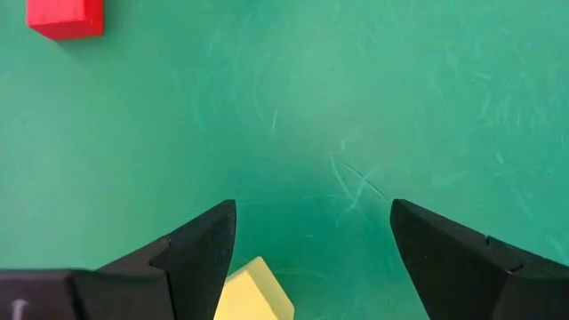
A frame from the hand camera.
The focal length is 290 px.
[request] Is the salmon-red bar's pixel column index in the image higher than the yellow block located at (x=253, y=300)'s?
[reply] no
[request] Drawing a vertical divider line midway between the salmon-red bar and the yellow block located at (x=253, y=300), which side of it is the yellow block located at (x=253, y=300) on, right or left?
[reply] right
